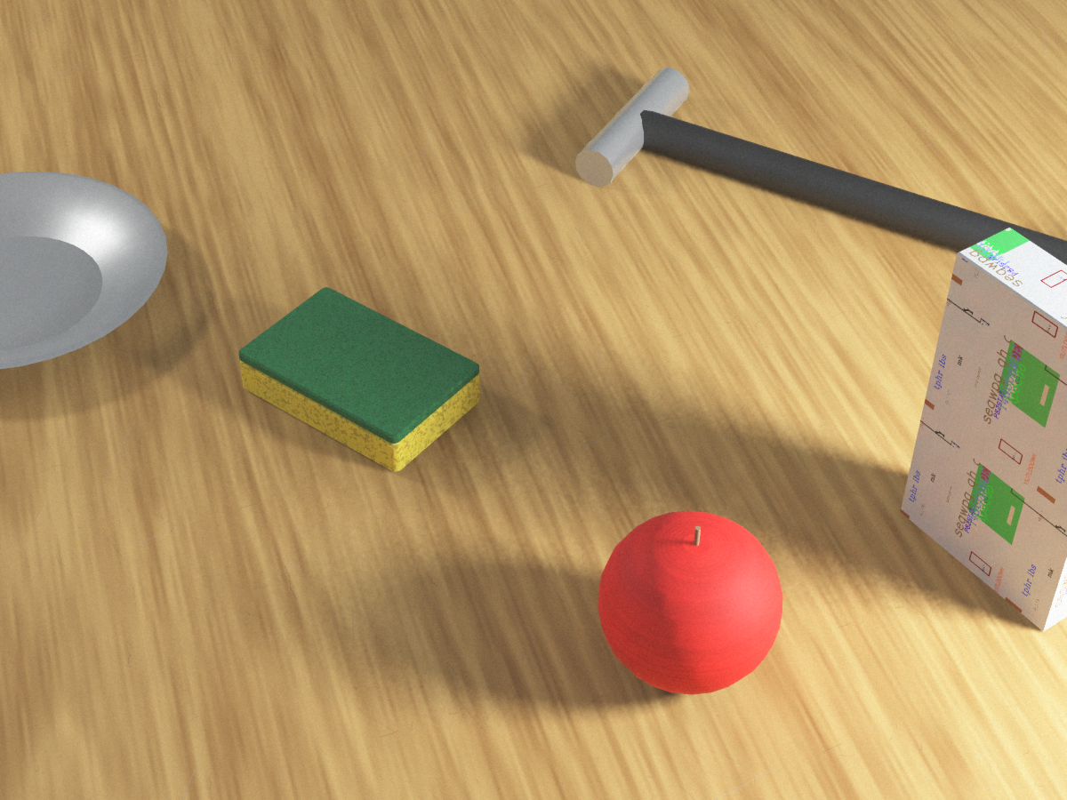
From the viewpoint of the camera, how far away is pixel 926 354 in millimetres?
1002

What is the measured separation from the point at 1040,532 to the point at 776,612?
13.5 centimetres

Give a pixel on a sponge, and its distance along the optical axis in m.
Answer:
(360, 378), 0.940 m

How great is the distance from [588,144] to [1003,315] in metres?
0.39

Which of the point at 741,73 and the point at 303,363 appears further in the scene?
the point at 741,73

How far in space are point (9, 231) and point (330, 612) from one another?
0.36 m

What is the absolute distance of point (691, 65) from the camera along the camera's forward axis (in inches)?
48.17

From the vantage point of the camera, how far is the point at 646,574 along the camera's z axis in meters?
0.78

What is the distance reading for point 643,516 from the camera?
905 mm

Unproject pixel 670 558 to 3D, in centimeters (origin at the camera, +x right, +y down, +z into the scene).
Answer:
(6.1, 7.0, 78.2)

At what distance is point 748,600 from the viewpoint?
2.551ft

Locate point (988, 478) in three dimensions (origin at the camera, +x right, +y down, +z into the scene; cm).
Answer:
(21.5, 3.7, 84.0)

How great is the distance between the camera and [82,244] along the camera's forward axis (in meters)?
1.06

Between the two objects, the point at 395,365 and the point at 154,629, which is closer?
the point at 154,629

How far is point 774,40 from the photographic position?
49.18 inches

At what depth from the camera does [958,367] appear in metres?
0.83

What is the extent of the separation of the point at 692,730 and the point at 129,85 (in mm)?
634
